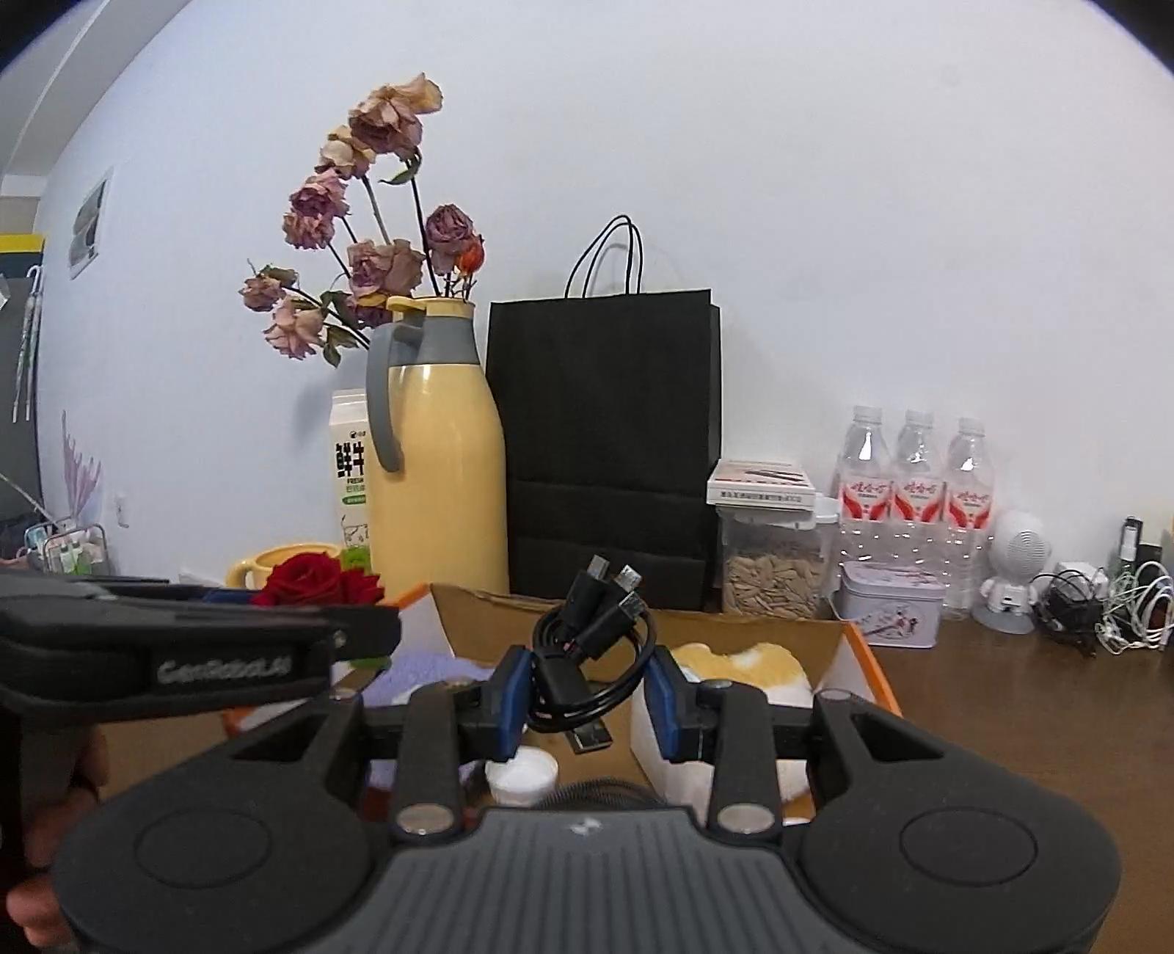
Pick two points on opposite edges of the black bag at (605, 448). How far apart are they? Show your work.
Actual size ≈ 26.9 cm
Endpoints: (602, 297), (608, 558)
Size in the image = sqrt((608 - 602)^2 + (558 - 297)^2) = 261 px
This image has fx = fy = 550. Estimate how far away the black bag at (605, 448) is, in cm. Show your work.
Distance from the camera = focal length * actual size / size in the image = 550 * 26.9 / 261 = 56.7 cm
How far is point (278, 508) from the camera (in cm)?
88.1
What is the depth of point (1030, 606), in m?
0.475
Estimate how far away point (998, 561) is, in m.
0.481
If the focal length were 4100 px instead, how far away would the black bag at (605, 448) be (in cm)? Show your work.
Distance from the camera = focal length * actual size / size in the image = 4100 * 26.9 / 261 = 422.6 cm
